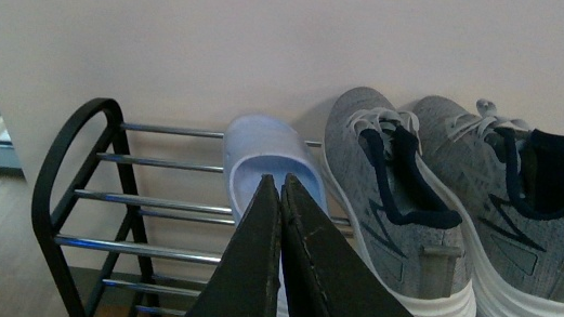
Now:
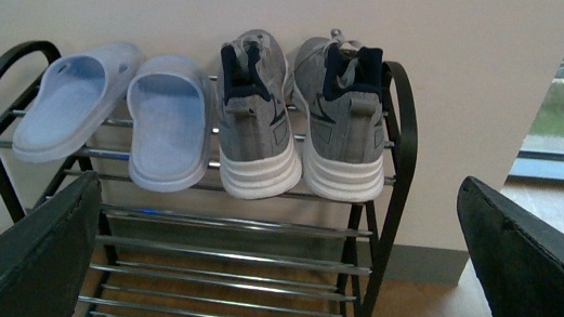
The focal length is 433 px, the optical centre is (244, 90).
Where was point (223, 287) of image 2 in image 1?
hidden
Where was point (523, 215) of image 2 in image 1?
on the gripper
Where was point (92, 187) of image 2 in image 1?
on the gripper
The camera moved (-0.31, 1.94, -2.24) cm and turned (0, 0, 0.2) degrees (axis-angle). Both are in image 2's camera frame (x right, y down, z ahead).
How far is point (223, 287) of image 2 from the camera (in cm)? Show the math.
Match in image 1: hidden, so can't triangulate
Estimated depth ≈ 85.9 cm
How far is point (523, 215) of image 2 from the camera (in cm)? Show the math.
Match in image 1: it moves with the camera, so can't triangulate
Estimated depth ≈ 8.3 cm
